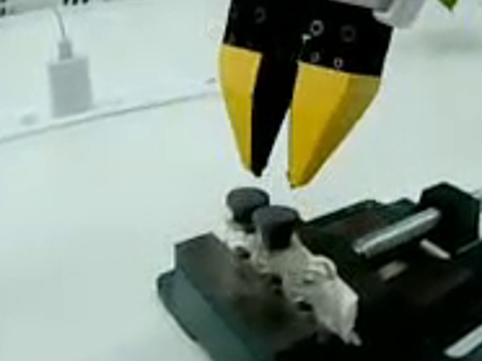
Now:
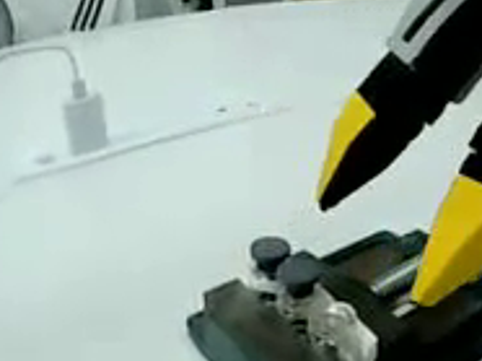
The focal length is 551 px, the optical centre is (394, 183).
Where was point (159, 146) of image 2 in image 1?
[143, 113]
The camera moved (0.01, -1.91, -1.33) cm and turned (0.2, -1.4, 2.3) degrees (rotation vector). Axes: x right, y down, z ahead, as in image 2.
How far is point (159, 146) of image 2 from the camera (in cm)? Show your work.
Match in image 1: (143, 113)
Lens distortion: too large to triangulate
Depth by eye ≈ 47.5 cm
